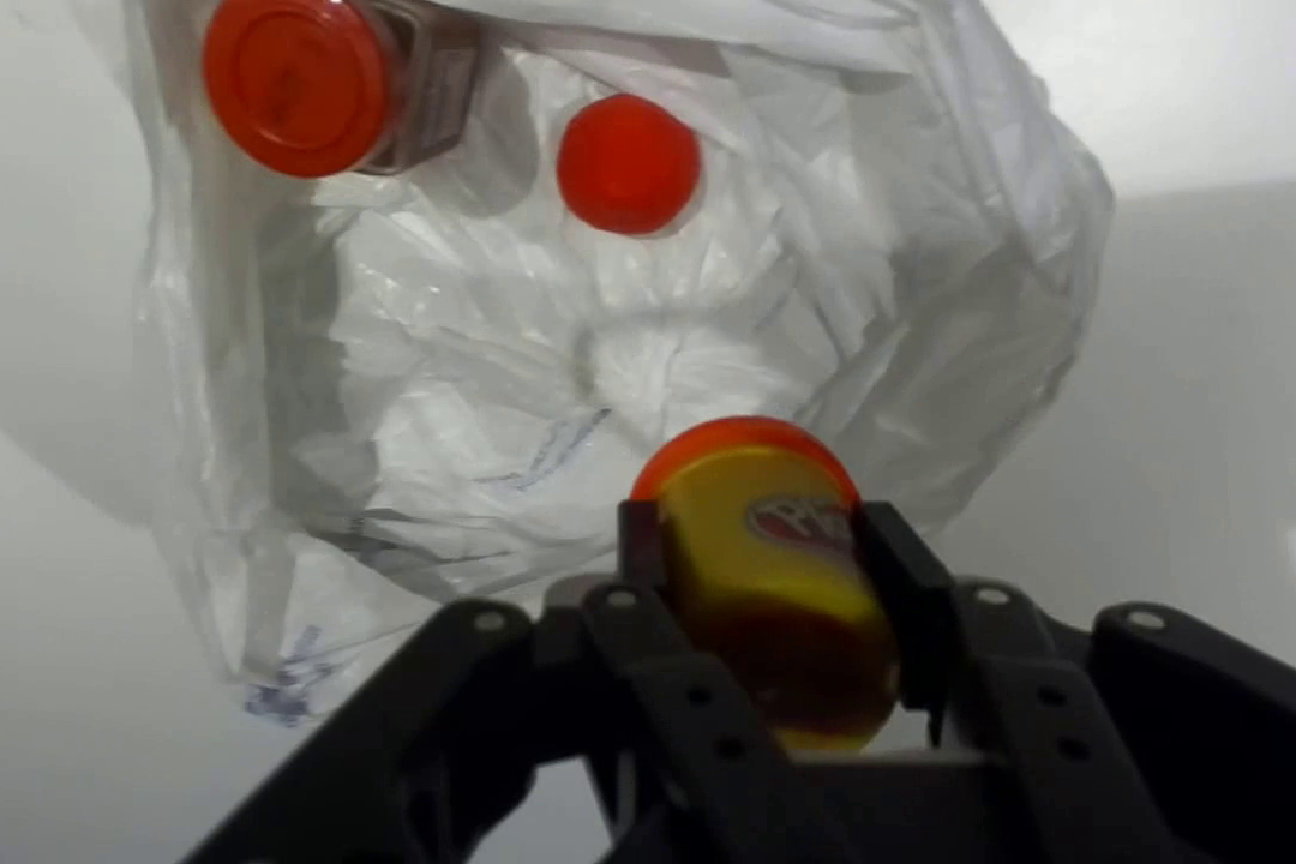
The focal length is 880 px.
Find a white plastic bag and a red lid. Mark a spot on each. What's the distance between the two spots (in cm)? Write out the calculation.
White plastic bag: at (431, 358), depth ≈ 33.5 cm
Red lid: at (628, 160), depth ≈ 26.3 cm
Difference in the image plane ≈ 9.0 cm
Depth difference = 33.5 - 26.3 = 7.2 cm
Straight-line distance = sqrt(difference in the image plane^2 + depth difference^2) = sqrt(9.0^2 + 7.2^2) = 11.5 cm
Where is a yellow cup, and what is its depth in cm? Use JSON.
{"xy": [751, 487], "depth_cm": 16.1}
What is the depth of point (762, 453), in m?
0.171
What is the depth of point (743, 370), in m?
0.326
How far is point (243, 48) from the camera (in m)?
0.198
